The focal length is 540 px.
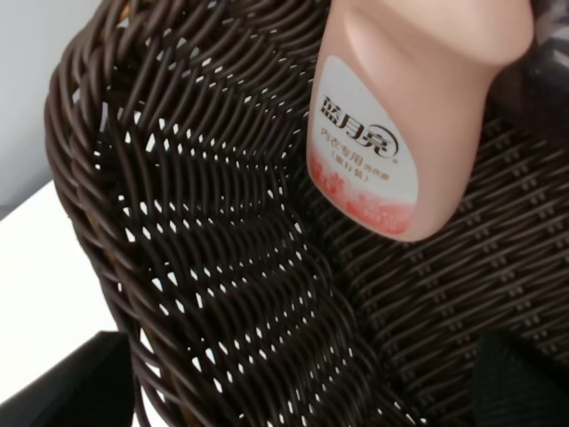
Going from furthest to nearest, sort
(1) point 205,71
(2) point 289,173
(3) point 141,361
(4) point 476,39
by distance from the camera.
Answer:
(2) point 289,173
(1) point 205,71
(3) point 141,361
(4) point 476,39

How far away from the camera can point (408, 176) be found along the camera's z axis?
160 millimetres

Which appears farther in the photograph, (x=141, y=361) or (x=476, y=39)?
(x=141, y=361)

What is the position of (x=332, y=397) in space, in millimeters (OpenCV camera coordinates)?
(17, 64, 188)

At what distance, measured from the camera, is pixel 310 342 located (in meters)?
0.193

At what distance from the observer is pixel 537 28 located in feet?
0.436

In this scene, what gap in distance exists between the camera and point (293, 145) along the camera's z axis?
21.7cm

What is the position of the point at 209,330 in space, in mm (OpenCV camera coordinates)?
(-22, 34, 157)

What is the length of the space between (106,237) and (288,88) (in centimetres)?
8.4

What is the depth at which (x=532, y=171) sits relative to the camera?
0.191 meters

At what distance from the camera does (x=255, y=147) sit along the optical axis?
202mm

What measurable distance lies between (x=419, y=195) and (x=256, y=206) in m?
0.064

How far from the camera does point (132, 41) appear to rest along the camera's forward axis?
14.3cm

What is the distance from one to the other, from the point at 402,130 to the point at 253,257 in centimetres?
7.1

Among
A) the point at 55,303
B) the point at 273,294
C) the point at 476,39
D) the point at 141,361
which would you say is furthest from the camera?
the point at 55,303

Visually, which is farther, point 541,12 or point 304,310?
point 304,310

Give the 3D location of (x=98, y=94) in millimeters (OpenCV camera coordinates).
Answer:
(-50, -31, 146)

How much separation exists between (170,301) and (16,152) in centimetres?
18.5

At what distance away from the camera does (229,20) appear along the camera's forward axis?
0.153 meters

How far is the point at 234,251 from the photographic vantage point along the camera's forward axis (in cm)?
18.2

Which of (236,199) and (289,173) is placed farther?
(289,173)

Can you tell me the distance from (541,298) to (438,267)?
0.118 ft

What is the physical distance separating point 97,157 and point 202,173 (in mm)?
37
